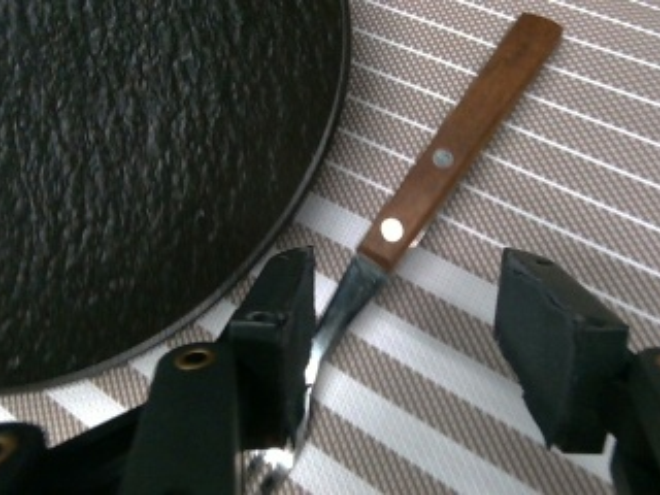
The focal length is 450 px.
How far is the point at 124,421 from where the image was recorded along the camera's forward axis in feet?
0.227

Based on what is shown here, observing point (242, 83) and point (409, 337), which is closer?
point (409, 337)

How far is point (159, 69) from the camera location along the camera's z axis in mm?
171

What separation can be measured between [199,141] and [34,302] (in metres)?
0.074

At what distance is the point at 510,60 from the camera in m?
0.141

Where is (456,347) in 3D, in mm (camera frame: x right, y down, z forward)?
(38, 30, 132)

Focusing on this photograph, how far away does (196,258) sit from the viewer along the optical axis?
0.454 ft

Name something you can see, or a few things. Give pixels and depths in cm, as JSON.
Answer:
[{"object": "fork", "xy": [411, 194], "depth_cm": 13.6}, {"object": "dark plate", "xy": [110, 163], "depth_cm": 16.6}]

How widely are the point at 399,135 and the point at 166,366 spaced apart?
114mm

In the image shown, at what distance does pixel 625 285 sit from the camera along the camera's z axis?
0.413ft

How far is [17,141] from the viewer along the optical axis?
17.9cm

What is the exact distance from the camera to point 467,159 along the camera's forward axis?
13.6 cm

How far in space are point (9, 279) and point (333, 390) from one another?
0.116m

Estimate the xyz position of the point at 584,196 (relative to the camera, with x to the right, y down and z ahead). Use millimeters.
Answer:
(80, -16, 135)

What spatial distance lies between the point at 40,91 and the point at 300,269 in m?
0.157

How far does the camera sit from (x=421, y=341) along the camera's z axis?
0.135 m

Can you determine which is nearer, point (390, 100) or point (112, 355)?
point (112, 355)
